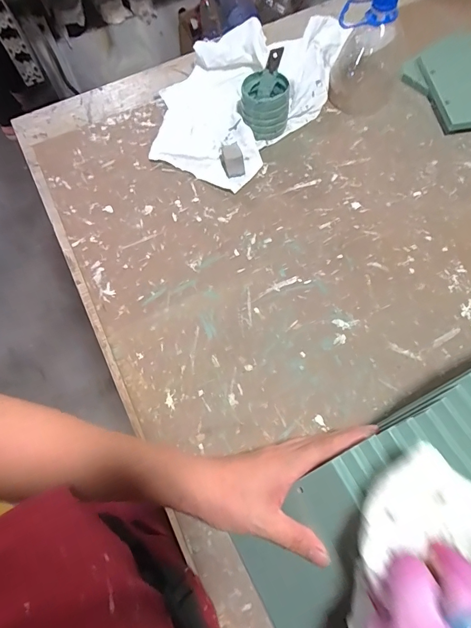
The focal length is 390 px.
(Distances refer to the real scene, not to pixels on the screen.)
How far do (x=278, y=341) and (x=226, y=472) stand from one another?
0.174 metres

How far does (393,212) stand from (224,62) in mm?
363

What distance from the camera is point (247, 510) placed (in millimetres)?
298

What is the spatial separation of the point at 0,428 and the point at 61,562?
13.1 centimetres

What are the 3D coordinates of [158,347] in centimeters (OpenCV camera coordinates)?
(-8.9, 3.8, 44.6)

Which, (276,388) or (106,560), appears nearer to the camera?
(106,560)

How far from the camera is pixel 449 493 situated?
0.246 m

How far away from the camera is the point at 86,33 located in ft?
4.502

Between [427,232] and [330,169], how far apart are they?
157 mm

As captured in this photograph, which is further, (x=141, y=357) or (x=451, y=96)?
(x=451, y=96)

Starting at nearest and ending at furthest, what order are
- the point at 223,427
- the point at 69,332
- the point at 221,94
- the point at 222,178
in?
1. the point at 223,427
2. the point at 222,178
3. the point at 221,94
4. the point at 69,332

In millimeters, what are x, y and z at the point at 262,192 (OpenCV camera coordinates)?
(37, -168, 536)

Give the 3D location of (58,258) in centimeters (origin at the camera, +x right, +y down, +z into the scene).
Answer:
(-73.1, -23.0, 160.7)

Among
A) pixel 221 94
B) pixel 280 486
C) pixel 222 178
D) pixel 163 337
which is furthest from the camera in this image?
pixel 221 94

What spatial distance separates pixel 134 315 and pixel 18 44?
102.6 centimetres

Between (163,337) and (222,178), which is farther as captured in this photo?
(222,178)

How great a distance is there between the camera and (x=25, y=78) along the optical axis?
3.699 ft

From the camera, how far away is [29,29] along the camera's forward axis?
3.829ft

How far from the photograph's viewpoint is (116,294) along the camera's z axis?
477 mm

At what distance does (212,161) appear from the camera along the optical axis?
55.4 centimetres

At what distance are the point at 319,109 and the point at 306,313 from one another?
1.091 ft

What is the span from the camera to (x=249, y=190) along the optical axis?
0.536m

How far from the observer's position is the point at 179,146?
0.564 metres
